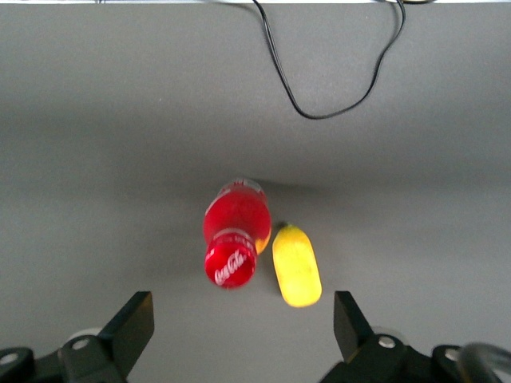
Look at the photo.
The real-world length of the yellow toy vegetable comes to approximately 3 inches.
